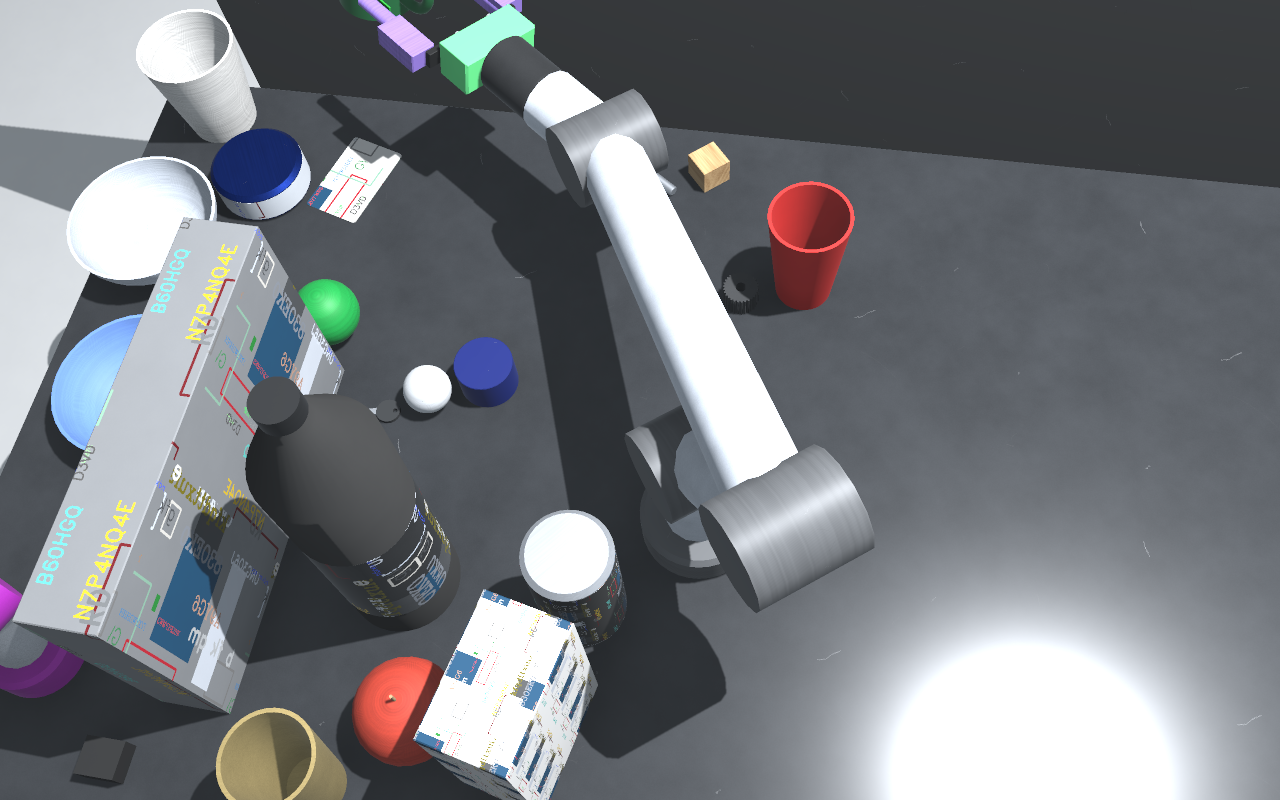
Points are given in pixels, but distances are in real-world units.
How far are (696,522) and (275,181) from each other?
0.516m

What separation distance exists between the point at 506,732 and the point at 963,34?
0.786 m

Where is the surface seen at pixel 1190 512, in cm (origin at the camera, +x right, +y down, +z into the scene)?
(42.7, 8.7, 92.6)

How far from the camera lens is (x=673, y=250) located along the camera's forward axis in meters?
0.819

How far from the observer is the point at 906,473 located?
955 mm

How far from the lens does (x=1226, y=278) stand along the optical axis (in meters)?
1.016

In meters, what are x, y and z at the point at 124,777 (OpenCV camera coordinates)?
(-0.381, 0.279, 0.883)

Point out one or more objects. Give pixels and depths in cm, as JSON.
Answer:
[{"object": "bowl", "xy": [136, 217], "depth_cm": 110.9}, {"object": "key", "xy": [387, 411], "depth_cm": 100.5}]

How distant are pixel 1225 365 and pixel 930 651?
13.89 inches

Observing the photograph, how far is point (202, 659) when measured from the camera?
844mm

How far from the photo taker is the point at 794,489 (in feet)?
2.152

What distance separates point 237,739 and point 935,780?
0.483 metres

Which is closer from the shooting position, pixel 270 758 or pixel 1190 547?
pixel 270 758

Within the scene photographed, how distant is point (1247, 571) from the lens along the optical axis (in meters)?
0.902

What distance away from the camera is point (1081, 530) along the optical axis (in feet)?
3.033

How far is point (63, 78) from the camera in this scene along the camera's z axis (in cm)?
216.0

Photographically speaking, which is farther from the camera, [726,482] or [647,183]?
[647,183]

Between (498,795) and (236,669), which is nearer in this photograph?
(498,795)
